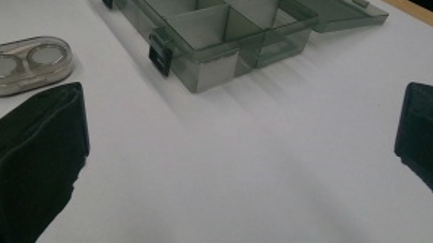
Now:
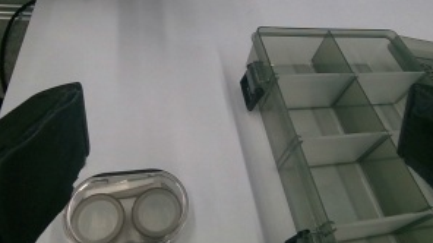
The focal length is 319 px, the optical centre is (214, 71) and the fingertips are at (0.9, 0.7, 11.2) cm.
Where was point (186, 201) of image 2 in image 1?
[67, 46]
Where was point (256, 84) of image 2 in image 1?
out of view
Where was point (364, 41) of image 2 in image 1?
out of view
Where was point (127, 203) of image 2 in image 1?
[21, 55]
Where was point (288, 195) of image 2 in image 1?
[146, 36]
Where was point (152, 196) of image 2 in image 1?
[41, 49]
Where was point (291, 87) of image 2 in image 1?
out of view
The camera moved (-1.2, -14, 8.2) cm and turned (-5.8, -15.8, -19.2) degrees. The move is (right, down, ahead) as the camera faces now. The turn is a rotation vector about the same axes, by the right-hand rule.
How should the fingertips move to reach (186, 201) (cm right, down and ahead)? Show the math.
Same point in image 1: (67, 46)
Lens distortion: small
Corrected for the turn = (67, 46) rotated by (5.8, 15.8, 19.2) degrees = (181, -14)
Disparity in y = -14 - 201 = -215 px
Pixels from centre = -14 - 71 = -85 px
Depth = (focal length * move down - pixels from centre * move ahead) / disparity = (319 * (-14) - (-85) * 8.2) / (-215) = (-4466 - (-697)) / (-215) = -3769 / (-215) = 17.5 cm
Right of the camera = (x - centre x) * depth / focal length = (186 - 214) * 17.5 / 319 = -1.5 cm
Down from the camera = (y - centre y) * depth / focal length = (201 - 71) * 17.5 / 319 = 7.1 cm
From the fingertips = (right, down, depth) - fingertips = (-1.5, 7.1, 17.5) - (0.9, 0.7, 11.2) = (-2.4, 6.4, 6.3) cm
Would the fingertips close on that exact spot? no
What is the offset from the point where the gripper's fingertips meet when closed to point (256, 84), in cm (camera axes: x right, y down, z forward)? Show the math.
Same point in image 1: out of view, so can't triangulate
Depth: about 22.4 cm
Right of the camera = (x - centre x) * depth / focal length = (256 - 214) * 22.4 / 319 = 2.9 cm
Down from the camera = (y - centre y) * depth / focal length = (84 - 71) * 22.4 / 319 = 0.9 cm
From the fingertips = (right, down, depth) - fingertips = (2.9, 0.9, 22.4) - (0.9, 0.7, 11.2) = (2.0, 0.2, 11.2) cm
Would the fingertips close on that exact spot? no
